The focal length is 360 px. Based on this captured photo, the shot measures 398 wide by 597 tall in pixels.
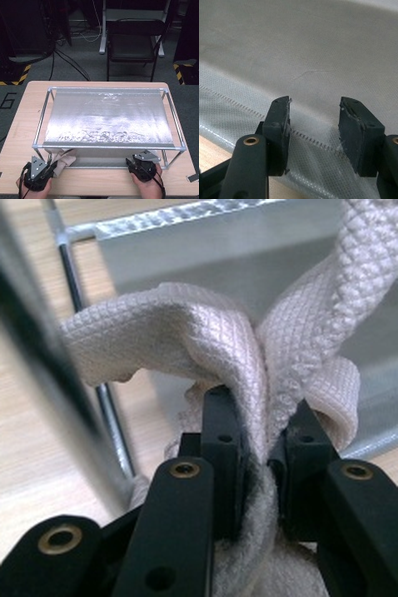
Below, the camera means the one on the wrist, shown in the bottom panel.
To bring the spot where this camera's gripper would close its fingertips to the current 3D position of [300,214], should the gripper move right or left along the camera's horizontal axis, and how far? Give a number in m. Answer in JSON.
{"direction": "right", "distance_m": 0.074}

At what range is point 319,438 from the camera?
81mm

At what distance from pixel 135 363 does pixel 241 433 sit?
0.058m

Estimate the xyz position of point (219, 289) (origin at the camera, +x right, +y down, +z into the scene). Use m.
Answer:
(0.015, -0.075, 0.245)

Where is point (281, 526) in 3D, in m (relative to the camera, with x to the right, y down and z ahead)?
(0.020, 0.031, 0.085)

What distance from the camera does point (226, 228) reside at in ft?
0.993

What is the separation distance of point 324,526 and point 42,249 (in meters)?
0.307

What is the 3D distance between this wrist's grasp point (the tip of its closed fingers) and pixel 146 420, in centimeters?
8.2

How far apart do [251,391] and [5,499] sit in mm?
127

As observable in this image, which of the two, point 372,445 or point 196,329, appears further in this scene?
point 372,445

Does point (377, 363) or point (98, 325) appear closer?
point (98, 325)

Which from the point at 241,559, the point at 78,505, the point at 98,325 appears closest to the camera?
the point at 241,559

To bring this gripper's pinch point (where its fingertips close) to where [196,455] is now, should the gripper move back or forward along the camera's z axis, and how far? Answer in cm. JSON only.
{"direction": "back", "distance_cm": 2.5}

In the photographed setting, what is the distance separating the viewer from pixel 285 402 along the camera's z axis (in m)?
0.092

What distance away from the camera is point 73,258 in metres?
0.277

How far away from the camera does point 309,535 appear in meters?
0.082

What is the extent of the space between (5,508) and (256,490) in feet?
0.404

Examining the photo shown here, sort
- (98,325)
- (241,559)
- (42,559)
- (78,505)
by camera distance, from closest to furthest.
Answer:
(42,559) → (241,559) → (98,325) → (78,505)

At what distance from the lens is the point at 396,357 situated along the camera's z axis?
19.9cm

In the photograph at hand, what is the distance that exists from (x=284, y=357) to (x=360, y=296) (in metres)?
0.024

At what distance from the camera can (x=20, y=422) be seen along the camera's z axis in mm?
188

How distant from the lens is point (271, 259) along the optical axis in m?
0.267

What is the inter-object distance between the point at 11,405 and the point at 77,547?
16.0cm

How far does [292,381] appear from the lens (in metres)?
0.092

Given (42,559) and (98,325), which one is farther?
(98,325)

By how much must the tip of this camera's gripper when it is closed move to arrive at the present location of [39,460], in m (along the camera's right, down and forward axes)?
(-0.092, 0.023, 0.061)

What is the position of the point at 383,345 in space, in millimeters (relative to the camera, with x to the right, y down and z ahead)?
(109, -31, 205)
